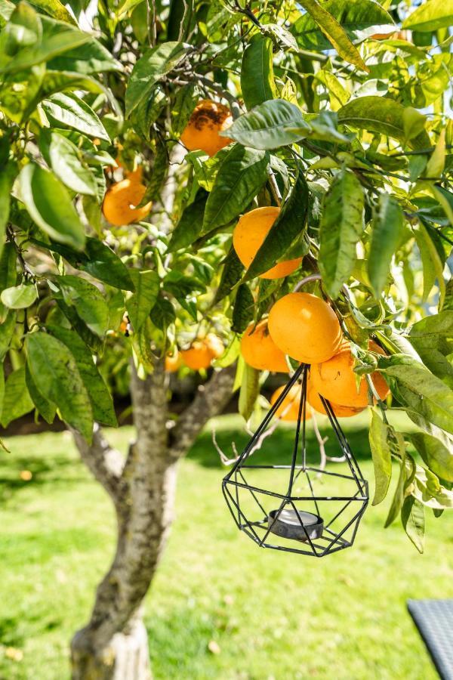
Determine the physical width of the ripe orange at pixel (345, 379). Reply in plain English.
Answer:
The ripe orange at pixel (345, 379): about 7.5 centimeters.
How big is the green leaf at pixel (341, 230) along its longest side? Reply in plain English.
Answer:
It's about 9.8 centimeters long.
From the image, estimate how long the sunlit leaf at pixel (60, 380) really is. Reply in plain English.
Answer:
around 10.0 centimeters
